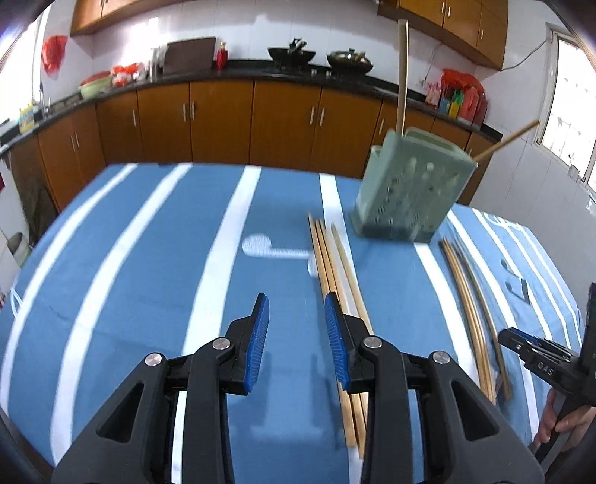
In this picture, how far from the camera is pixel (x=120, y=223), in meters? Tell me briefly. In camera coordinates, pixel (x=120, y=223) has a depth of 0.25 m.
dist pixel (x=372, y=70) to pixel (x=366, y=160), in meters? Tell me briefly. The distance from pixel (x=372, y=70) to pixel (x=366, y=160) is 0.85 m.
Find the distance between pixel (x=366, y=160) and the camera. I need it in meters. Tell me briefly. The depth of pixel (x=366, y=160) is 1.42 m.
what is distance between pixel (x=273, y=378) and pixel (x=120, y=223)
I need it in meters. Tell me briefly. Between pixel (x=273, y=378) and pixel (x=120, y=223), the distance is 0.27 m.
How far apart are pixel (x=350, y=129) and pixel (x=275, y=257) in real space, point to point, in meters? Tell me briefly. Pixel (x=275, y=257) lies at a distance from pixel (x=350, y=129) of about 1.28 m.
Compare the depth of pixel (x=372, y=70) and pixel (x=273, y=378). Which is farther? Tell me briefly. Of pixel (x=372, y=70) and pixel (x=273, y=378), the camera is farther from pixel (x=372, y=70).
